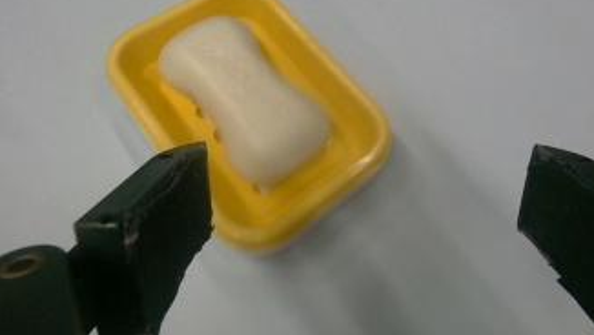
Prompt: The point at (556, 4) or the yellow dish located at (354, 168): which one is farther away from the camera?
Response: the point at (556, 4)

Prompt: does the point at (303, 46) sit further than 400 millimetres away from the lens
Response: no

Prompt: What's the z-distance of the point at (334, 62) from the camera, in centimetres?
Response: roughly 19.2 centimetres

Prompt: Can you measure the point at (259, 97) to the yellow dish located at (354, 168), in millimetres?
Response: roughly 53 millimetres

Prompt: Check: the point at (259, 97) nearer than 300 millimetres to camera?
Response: yes

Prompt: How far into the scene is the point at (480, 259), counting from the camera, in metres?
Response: roughly 0.195 metres

